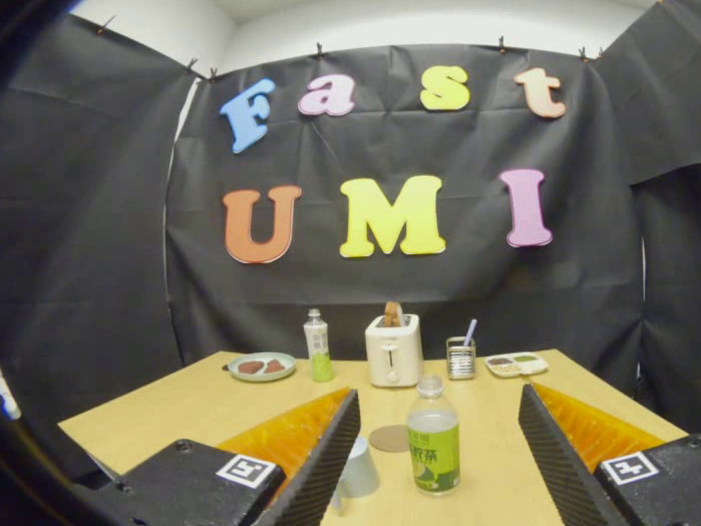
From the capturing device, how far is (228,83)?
124.6cm

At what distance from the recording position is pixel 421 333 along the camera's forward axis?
958 mm

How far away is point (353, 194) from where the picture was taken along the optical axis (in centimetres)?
105.5

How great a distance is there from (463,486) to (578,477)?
0.366m

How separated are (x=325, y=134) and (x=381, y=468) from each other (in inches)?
44.44

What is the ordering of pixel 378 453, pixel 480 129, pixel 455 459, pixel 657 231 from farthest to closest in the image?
pixel 480 129 > pixel 657 231 > pixel 378 453 > pixel 455 459

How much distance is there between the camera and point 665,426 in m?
0.251

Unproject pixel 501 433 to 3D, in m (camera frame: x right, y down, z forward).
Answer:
(0.227, 0.331, 0.423)

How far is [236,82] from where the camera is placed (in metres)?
1.234

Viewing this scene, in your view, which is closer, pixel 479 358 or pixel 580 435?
pixel 580 435

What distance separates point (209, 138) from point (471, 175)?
110.2 cm

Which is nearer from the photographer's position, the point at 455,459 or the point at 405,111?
the point at 455,459

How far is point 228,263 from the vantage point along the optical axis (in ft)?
3.656

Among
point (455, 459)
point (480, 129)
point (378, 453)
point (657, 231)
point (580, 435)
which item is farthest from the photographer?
point (480, 129)

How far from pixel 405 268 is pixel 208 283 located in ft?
2.355

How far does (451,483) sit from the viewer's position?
0.941ft

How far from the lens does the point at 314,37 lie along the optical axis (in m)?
1.226

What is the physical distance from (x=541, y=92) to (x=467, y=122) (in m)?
0.354

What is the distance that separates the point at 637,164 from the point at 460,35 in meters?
0.992

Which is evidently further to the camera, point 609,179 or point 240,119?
point 240,119

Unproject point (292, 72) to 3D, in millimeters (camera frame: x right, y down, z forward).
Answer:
(-327, -929, 1169)

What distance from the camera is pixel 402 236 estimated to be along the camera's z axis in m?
1.008

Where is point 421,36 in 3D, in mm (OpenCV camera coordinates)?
(217, -1156, 1074)
